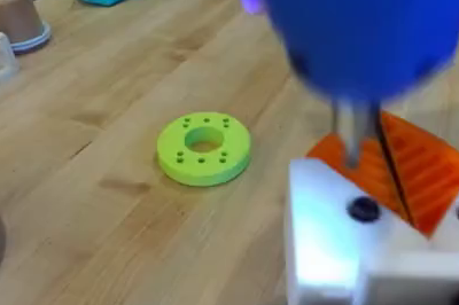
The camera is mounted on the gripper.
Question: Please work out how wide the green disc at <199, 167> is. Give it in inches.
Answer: 3.3 inches

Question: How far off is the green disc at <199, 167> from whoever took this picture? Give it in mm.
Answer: 369 millimetres

